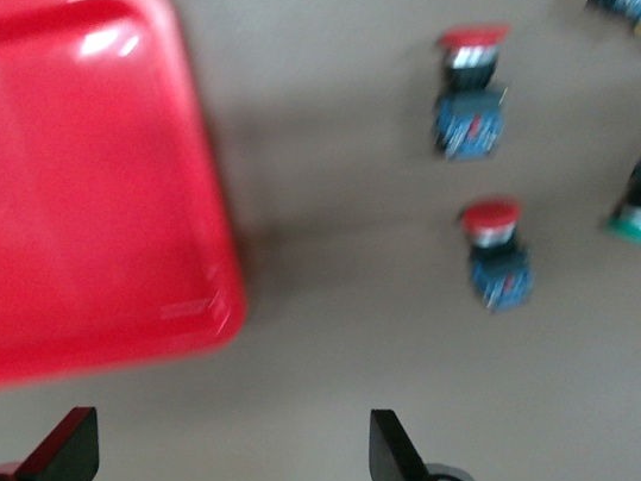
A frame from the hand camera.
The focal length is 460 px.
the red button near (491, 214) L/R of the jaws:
right
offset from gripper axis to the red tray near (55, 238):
left by 15.0 centimetres; up by 5.0 centimetres
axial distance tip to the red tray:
19.3 centimetres
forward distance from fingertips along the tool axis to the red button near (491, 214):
17.4 centimetres
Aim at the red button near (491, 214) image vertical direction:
up
